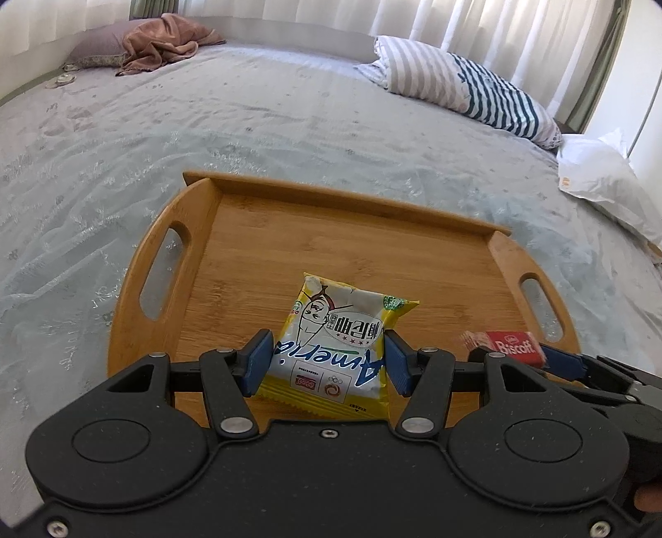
Which is at a greater distance from the camera, the point at (406, 215) or the point at (393, 117)? Reply in plain English.
I'd go with the point at (393, 117).
Say how far the bed at (290, 137) is from the yellow snack packet at (331, 348). Reply in plain English.
approx 35.6cm
Please tell me the depth of the yellow snack packet at (331, 348) as seen from the camera. Reply in plain English.
Roughly 14.6cm.
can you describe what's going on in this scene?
a black gripper with blue pads has its jaws on either side of a yellow and white snack packet over a wooden tray, with a small red packet off to the right. the tray sits on a bed covered with plastic sheeting. pillows and a brownish cloth lie further back, in front of white curtains.
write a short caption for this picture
a robot gripper reaches for a snack packet on a wooden tray.
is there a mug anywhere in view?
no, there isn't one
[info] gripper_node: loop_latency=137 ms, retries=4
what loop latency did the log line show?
the log shows a loop latency of 137 ms.
depth of the bed at (290, 137)
Reply in plain English.
Somewhere near 42.0cm.
